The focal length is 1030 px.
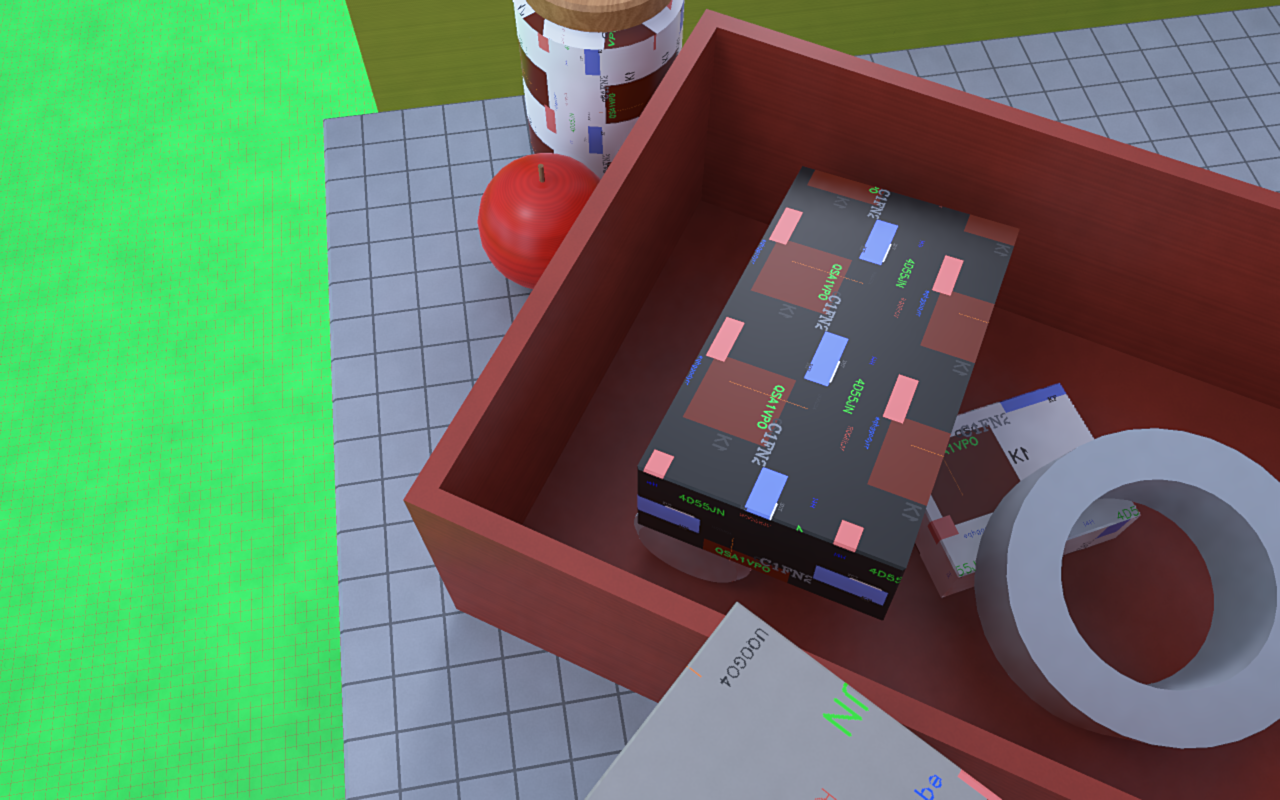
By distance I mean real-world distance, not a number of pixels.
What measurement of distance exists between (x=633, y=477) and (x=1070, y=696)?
203 mm

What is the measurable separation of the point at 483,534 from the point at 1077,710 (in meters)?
0.221

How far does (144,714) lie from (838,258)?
1.139 meters

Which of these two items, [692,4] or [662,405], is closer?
[662,405]

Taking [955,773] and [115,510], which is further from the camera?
[115,510]

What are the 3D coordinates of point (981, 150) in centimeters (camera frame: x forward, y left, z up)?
(44.5, -14.7, 10.8)

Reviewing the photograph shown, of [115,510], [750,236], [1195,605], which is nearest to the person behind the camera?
[1195,605]

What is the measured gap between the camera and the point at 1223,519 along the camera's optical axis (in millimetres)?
392

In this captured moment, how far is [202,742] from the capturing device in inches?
47.88

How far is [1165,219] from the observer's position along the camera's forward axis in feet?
1.422

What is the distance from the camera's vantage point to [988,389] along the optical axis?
19.70 inches

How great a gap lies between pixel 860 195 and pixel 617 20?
134 mm

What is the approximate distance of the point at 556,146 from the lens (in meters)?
0.535

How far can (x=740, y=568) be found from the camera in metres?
0.421

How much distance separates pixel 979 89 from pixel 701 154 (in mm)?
195

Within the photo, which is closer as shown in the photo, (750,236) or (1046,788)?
(1046,788)

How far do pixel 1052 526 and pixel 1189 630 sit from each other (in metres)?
0.116

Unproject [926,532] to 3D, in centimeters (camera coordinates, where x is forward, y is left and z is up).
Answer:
(44.4, -12.3, -5.7)

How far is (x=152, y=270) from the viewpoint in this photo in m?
1.541

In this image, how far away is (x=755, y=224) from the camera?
1.796 feet

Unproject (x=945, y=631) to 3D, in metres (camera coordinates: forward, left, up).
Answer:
(0.443, -0.131, -0.099)

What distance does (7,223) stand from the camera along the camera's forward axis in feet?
5.187

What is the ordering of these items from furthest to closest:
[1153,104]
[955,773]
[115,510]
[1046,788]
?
[115,510]
[1153,104]
[1046,788]
[955,773]
